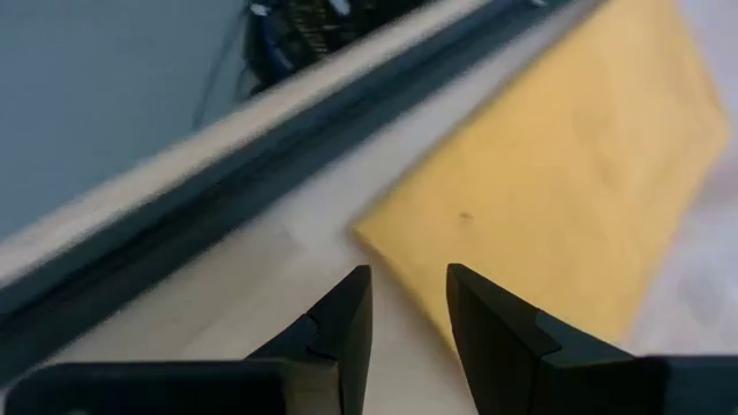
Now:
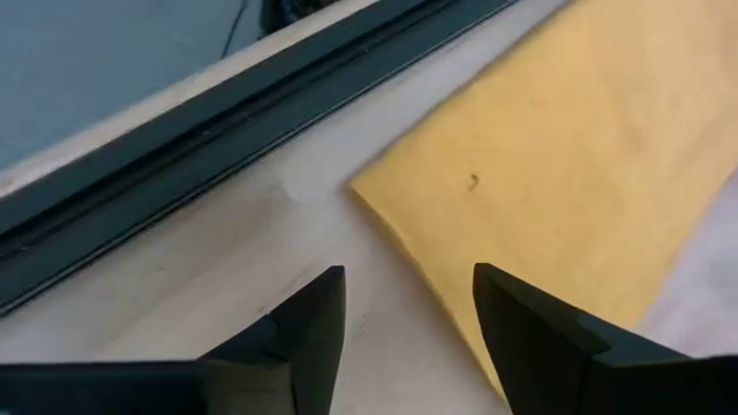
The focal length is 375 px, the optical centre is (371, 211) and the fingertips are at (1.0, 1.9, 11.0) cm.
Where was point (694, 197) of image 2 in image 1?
[663, 220]
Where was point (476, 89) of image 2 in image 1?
[464, 134]
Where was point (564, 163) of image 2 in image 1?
[545, 197]
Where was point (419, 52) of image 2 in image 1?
[411, 103]
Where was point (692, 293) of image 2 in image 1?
[668, 307]
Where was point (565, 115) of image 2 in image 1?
[543, 155]
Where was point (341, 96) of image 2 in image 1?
[340, 148]
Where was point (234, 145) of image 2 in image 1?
[243, 200]
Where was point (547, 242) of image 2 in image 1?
[534, 269]
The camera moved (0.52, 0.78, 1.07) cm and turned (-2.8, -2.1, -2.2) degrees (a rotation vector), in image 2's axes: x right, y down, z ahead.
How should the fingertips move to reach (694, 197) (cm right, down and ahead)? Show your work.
Same point in image 1: (663, 220)
Lens distortion: small
With the camera's turn undone = (663, 220) rotated by (2.8, 2.1, 2.2) degrees = (685, 213)
Parallax in y = 213 - 197 = 16 px
Pixels from centre = 213 - 211 = 2 px
Depth = (focal length * move down - pixels from centre * move ahead) / parallax = (375 * 0.78 - 2 * 1.07) / 16 = (292.5 - 2.14) / 16 = 290.36 / 16 = 18.1 cm
Right of the camera ≈ 15.8 cm
Down from the camera ≈ -0.7 cm
From the fingertips = (right, down, depth) - fingertips = (15.8, -0.7, 18.1) - (1.0, 1.9, 11.0) = (14.8, -2.6, 7.1) cm
Between the fingers? no
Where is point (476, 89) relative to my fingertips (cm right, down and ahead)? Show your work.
Same point in image 1: (464, 134)
Lens distortion: small
With the camera's turn undone = (464, 134) rotated by (2.8, 2.1, 2.2) degrees = (483, 118)
Parallax in y = 118 - 89 = 29 px
Pixels from centre = 118 - 211 = -93 px
Depth = (focal length * move down - pixels from centre * move ahead) / parallax = (375 * 0.78 - (-93) * 1.07) / 29 = (292.5 - (-99.51)) / 29 = 392.01 / 29 = 13.5 cm
Right of the camera = (x - centre x) * depth / focal length = (476 - 371) * 13.5 / 375 = 3.8 cm
Down from the camera = (y - centre y) * depth / focal length = (89 - 211) * 13.5 / 375 = -4.4 cm
From the fingertips = (right, down, depth) - fingertips = (3.8, -4.4, 13.5) - (1.0, 1.9, 11.0) = (2.8, -6.3, 2.5) cm
Between the fingers? no
